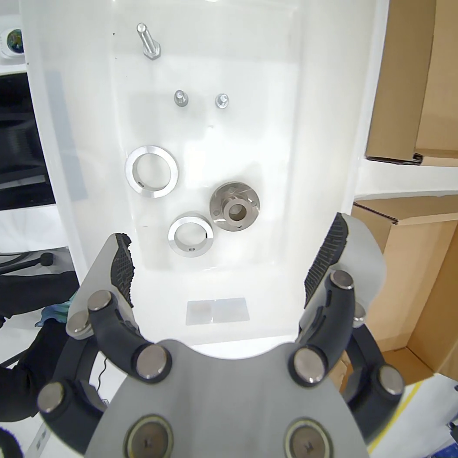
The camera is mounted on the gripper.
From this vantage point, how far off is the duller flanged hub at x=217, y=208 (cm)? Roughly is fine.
Roughly 22 cm.

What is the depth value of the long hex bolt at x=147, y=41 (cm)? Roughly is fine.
It's about 16 cm away.

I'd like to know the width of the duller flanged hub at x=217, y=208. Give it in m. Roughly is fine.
It measures about 0.06 m.

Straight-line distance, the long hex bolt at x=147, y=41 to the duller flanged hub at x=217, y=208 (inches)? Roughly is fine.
Roughly 6 in.

